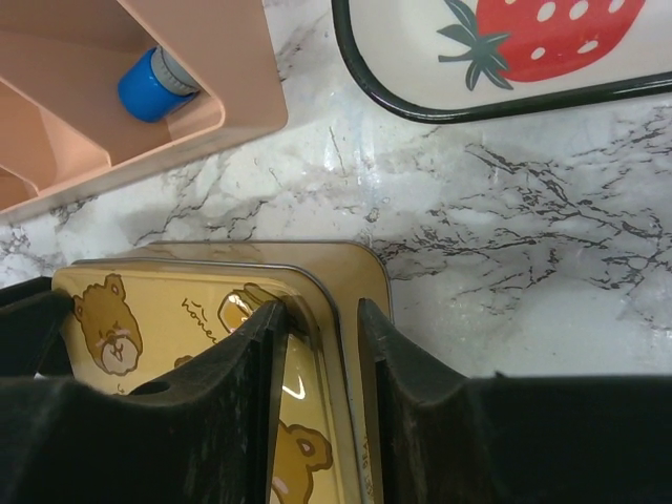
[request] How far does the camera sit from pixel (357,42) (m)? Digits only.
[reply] 0.154
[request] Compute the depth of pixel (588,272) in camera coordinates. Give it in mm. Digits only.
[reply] 150
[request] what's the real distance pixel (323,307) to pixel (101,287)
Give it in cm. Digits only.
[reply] 12.5
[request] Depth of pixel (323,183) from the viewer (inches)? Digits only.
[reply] 7.7
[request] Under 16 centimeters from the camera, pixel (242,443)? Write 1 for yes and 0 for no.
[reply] 1
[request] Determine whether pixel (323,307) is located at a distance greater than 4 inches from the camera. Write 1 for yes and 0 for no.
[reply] 1
